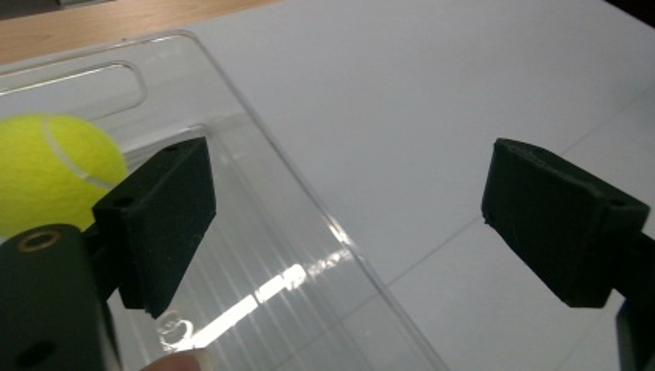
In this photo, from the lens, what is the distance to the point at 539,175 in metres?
0.08

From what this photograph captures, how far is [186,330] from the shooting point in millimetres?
173

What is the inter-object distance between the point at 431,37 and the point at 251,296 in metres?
0.32

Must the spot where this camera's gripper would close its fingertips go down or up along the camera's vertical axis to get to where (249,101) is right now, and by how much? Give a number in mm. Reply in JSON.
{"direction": "up", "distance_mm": 64}

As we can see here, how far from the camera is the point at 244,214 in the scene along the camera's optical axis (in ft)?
0.71

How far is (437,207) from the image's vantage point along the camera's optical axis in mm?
241

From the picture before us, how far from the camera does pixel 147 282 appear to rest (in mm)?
70

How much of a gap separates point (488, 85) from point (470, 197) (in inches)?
5.63

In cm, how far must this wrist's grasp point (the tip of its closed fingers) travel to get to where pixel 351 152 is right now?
15.2

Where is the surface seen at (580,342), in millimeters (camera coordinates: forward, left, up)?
(202, -154, -95)

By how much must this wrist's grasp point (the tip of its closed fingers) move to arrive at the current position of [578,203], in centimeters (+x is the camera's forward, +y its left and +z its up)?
(-3.8, -4.8, -0.8)

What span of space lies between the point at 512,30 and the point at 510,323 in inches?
13.81

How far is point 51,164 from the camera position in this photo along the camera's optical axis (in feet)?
0.47

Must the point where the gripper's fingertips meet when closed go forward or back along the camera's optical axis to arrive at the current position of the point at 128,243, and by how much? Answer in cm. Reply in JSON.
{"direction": "back", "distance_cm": 4.1}

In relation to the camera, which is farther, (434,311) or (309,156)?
(309,156)

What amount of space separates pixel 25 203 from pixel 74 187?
18 mm

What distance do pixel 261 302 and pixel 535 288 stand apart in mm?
175

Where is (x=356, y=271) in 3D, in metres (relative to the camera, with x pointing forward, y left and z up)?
(0.206, -0.017, -0.052)

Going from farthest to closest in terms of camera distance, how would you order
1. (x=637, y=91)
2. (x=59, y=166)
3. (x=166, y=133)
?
(x=637, y=91) > (x=166, y=133) > (x=59, y=166)

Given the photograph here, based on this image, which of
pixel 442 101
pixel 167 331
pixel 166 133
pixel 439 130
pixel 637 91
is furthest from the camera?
pixel 637 91

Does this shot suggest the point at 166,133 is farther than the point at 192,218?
Yes

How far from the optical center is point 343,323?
187 millimetres

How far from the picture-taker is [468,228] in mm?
236

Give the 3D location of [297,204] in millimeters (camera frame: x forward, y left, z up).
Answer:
(225, 20, -13)

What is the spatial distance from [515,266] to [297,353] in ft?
0.50

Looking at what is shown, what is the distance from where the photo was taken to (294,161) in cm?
24.4
